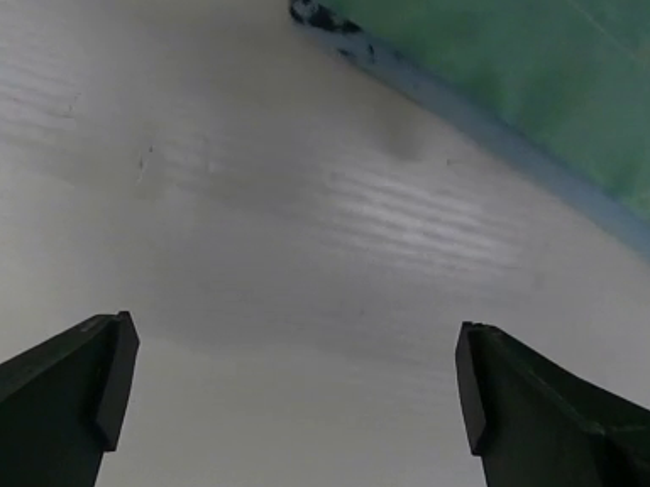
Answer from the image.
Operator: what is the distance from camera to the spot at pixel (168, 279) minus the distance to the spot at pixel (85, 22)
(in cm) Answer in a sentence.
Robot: The spot at pixel (168, 279) is farther from the camera than the spot at pixel (85, 22) by 4.2 cm.
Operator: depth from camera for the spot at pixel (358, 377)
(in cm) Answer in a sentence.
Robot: The z-distance from the camera to the spot at pixel (358, 377) is 21.4 cm.
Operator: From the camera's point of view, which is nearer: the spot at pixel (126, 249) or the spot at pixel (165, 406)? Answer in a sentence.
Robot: Between the spot at pixel (126, 249) and the spot at pixel (165, 406), the one closer to the camera is the spot at pixel (126, 249).
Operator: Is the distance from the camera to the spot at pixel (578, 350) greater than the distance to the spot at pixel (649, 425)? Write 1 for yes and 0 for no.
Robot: 1
